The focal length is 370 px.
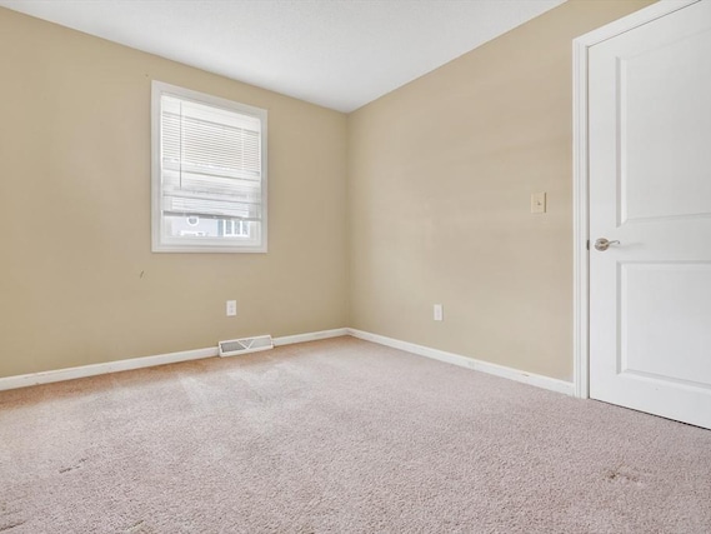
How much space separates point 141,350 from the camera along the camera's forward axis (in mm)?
2723

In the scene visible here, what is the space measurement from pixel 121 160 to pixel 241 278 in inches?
49.2

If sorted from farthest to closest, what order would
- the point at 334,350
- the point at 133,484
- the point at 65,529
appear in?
the point at 334,350, the point at 133,484, the point at 65,529

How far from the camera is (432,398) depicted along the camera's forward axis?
2.14m

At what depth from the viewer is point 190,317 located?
294cm

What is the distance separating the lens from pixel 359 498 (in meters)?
1.22

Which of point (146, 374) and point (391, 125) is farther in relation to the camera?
point (391, 125)

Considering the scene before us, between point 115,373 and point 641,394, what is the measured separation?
3.23m

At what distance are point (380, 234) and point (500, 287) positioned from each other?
133 centimetres

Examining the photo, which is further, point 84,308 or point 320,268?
point 320,268

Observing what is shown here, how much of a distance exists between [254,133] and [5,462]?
275cm

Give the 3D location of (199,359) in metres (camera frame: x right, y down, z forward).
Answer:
(-1.26, 0.74, 2.95)

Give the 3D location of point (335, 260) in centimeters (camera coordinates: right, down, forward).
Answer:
(-21, -7, 385)

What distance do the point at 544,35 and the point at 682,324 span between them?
1.82 m

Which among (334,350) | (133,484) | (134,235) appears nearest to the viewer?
(133,484)

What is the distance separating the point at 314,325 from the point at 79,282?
77.3 inches

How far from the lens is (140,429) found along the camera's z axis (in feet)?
5.63

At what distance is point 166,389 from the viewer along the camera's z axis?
2263 millimetres

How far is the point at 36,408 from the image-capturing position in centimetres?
195

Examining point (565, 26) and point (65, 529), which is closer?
point (65, 529)

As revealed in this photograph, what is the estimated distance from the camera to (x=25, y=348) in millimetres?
2293

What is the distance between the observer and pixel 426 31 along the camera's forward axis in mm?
2502

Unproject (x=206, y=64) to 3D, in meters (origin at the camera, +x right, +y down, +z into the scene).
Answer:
(-1.18, -1.60, 2.90)
